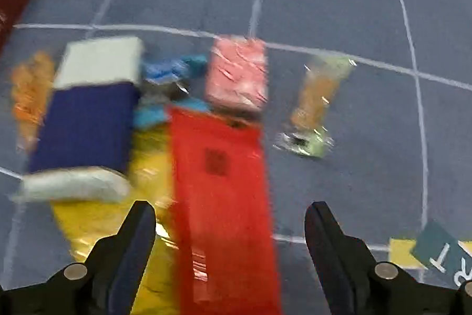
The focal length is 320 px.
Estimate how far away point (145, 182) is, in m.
0.153
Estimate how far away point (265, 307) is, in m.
0.134
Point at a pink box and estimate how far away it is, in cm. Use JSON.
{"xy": [235, 87], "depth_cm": 18.1}
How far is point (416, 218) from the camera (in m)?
0.168
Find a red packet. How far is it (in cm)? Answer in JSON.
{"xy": [229, 283], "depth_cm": 13.0}
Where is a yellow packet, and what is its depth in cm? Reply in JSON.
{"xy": [83, 222], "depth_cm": 14.2}
